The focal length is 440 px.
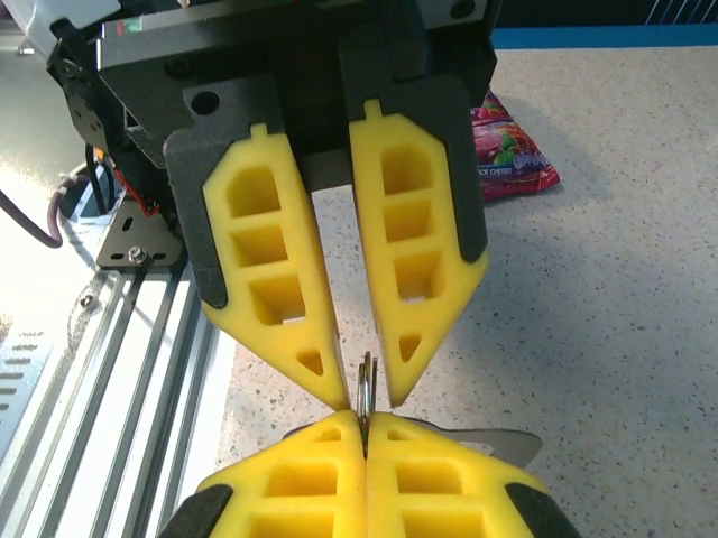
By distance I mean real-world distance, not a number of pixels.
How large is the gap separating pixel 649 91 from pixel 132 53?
56.4cm

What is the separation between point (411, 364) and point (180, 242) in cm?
31.3

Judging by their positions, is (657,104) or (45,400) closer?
(45,400)

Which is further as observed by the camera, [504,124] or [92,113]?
[504,124]

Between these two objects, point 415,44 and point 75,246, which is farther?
point 75,246

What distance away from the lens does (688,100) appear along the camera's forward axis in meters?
0.48

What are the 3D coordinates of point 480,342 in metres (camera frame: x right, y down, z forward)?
(0.086, 0.049, 0.314)

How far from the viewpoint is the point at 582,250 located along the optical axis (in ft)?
1.18

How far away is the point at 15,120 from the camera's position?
0.48 metres

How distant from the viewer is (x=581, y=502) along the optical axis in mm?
253

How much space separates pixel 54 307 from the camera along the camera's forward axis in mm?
335

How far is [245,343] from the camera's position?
94 mm

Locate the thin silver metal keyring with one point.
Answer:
[366,370]

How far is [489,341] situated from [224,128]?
263mm

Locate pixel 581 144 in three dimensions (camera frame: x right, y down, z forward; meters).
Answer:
(0.222, -0.130, 0.437)

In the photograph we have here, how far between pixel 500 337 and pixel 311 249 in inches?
9.95

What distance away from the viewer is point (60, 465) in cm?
26.9

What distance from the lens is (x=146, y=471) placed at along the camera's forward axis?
0.27 meters
